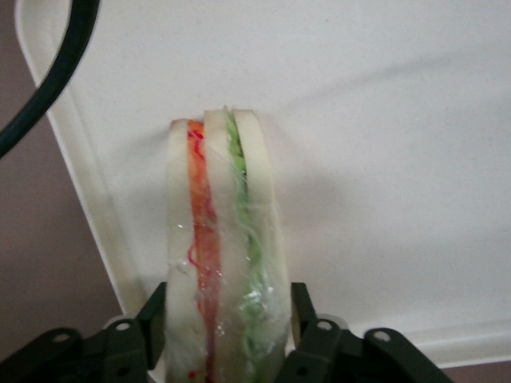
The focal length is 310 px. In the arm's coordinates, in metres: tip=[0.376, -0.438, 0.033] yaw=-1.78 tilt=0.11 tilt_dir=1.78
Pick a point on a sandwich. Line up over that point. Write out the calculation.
Sandwich: at (224, 232)
Spot straight below the gripper: (234, 294)
Gap right in the picture: about 0.003 m
Gap up in the picture: about 0.046 m
Picture right, in the arm's axes = (cos(yaw), sin(yaw)) = (cos(-1.78), sin(-1.78)) = (-0.208, -0.978)
Picture up, in the arm's axes = (-sin(yaw), cos(yaw)) = (0.978, -0.208)
Move = gap right * picture right + gap up * picture up = 0.003 * (-0.208, -0.978) + 0.046 * (0.978, -0.208) = (0.044, -0.013) m
Target = tip + move = (0.376, -0.438) + (0.044, -0.013) = (0.420, -0.451) m
Length of the move = sqrt(0.044^2 + (-0.013)^2) = 0.046 m
Lined up before moving (within 0.02 m)? 0.046 >= 0.02, so no
